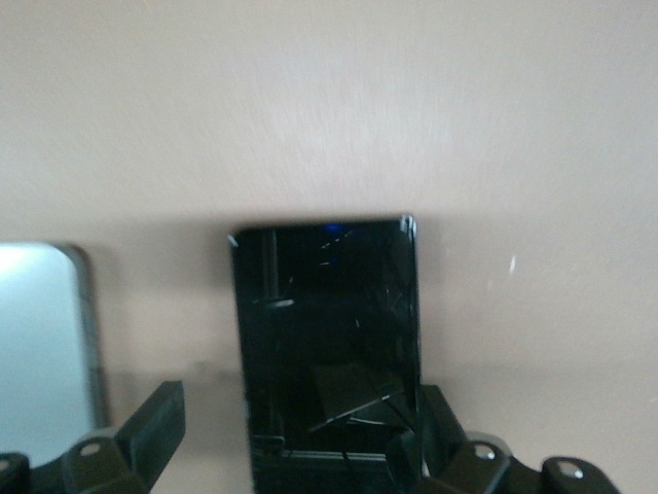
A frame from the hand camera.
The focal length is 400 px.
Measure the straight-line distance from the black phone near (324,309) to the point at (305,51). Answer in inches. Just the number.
4.0
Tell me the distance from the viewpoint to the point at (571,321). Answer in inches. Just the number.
6.6
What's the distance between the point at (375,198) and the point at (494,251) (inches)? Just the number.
2.1
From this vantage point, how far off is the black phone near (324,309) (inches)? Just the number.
6.2
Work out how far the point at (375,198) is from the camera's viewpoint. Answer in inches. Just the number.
6.4
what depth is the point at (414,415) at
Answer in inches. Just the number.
6.4
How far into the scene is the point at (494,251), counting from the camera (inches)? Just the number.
6.5
